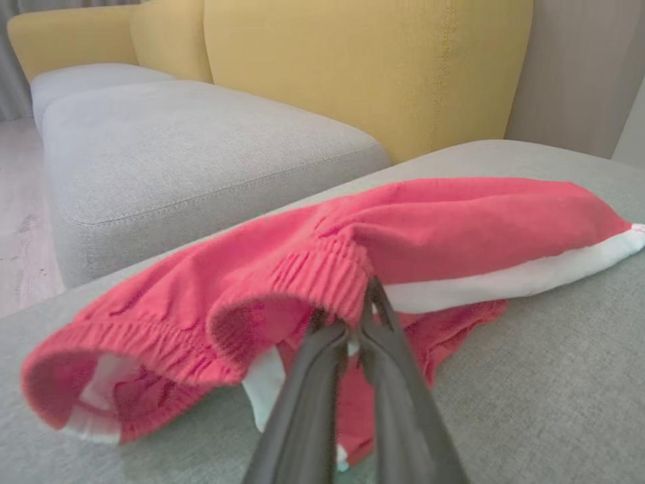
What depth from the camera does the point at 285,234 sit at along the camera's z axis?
0.531ft

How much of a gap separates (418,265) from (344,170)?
467mm

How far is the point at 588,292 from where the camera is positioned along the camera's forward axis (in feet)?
0.625

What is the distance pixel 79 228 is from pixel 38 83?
176.2 centimetres

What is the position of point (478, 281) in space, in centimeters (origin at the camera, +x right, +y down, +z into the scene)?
(8.0, 2.0, 16.2)

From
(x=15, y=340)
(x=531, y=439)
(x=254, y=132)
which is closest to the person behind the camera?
(x=531, y=439)

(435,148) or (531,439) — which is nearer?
(531,439)

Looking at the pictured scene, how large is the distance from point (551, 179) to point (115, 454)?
0.436 meters

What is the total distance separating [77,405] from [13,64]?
3448 mm

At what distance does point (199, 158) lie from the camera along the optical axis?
0.520 meters

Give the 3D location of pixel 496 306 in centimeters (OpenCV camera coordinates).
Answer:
(10.0, 3.7, 17.8)

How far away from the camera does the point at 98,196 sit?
1.482ft

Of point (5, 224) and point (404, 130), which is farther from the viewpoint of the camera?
point (5, 224)

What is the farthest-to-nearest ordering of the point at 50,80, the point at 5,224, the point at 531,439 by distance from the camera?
the point at 50,80 → the point at 5,224 → the point at 531,439

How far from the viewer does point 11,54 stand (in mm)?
2451

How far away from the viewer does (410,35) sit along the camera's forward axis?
58.5cm

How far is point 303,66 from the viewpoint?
0.858 metres

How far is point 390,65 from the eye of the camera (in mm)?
639

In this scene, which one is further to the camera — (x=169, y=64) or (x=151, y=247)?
(x=169, y=64)

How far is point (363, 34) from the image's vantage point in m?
0.668

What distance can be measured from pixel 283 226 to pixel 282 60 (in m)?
0.910

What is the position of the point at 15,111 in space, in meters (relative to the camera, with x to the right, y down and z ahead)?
(-2.296, -0.973, 2.580)

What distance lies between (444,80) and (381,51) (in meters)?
0.144
